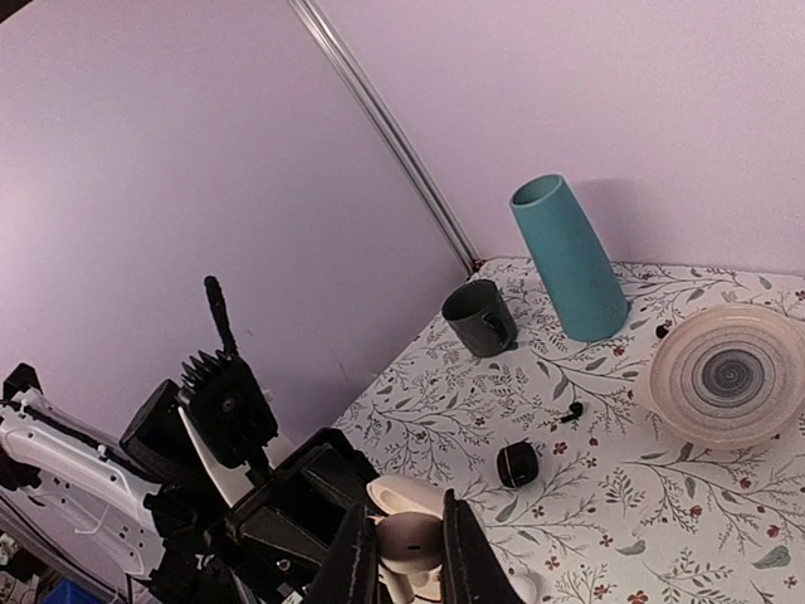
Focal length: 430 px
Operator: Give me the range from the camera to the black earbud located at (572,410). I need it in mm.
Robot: It's 459 mm away.
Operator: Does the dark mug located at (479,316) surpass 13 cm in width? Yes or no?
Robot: No
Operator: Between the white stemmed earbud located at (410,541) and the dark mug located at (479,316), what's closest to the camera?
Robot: That's the white stemmed earbud.
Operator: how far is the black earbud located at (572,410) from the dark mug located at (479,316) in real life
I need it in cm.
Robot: Approximately 18.6 cm.
